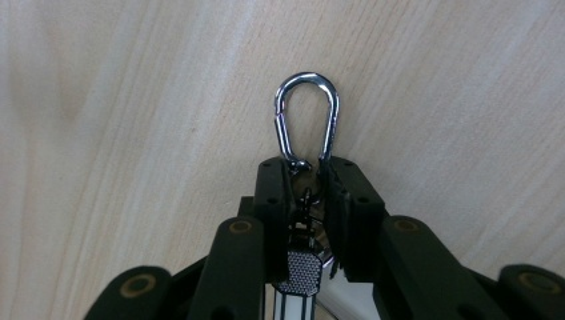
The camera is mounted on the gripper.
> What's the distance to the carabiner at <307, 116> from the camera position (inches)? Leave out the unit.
4.1
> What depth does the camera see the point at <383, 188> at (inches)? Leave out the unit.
4.3
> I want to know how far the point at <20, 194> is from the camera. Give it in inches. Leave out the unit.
5.0
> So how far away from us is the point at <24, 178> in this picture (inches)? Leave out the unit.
4.9
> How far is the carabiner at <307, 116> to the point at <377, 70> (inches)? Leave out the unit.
1.1
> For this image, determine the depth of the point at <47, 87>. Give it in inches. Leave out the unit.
4.4
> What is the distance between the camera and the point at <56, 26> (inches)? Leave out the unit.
4.1
